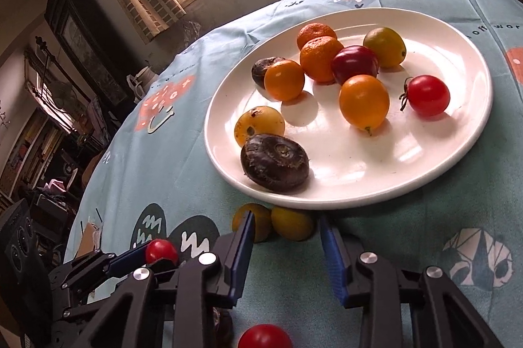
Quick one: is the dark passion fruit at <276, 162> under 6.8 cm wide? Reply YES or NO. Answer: YES.
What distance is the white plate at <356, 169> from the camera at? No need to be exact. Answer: From the viewpoint of this photo, the white plate at <356, 169> is 14 cm away.
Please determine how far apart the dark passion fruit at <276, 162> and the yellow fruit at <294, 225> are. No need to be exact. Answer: The 3D distance between the dark passion fruit at <276, 162> and the yellow fruit at <294, 225> comes to 4 cm.
